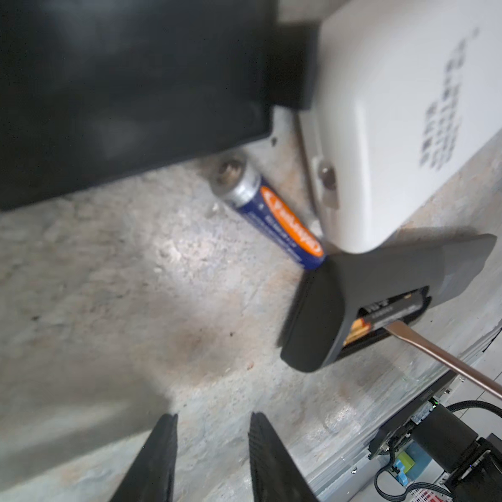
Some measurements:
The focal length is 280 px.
Input: If this photo were mirrored horizontally, which would appear on the right, the black remote control near x=384, y=278 or the blue-and-orange battery near x=266, y=217?
Output: the blue-and-orange battery
Input: Where should a robot be, left or right of the white remote control near x=436, y=108, to push it away from the side edge of the picture it's nearest?
Output: right
Input: If the white remote control near x=436, y=108 tows the blue-and-orange battery near x=266, y=217 behind it, which way is the pair heading in the image, left or right?
Output: right
Input: If you crop this photo from the bottom edge upward, is the blue-and-orange battery near x=266, y=217 the last of the two to be cut away, compared with the white remote control near x=436, y=108?
Output: no
